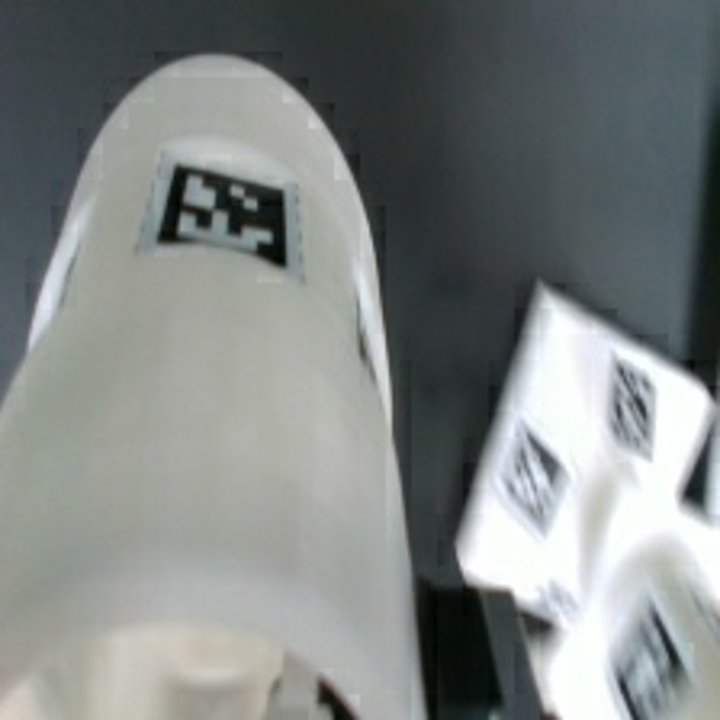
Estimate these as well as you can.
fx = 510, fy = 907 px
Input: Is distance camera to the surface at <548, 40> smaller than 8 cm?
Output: No
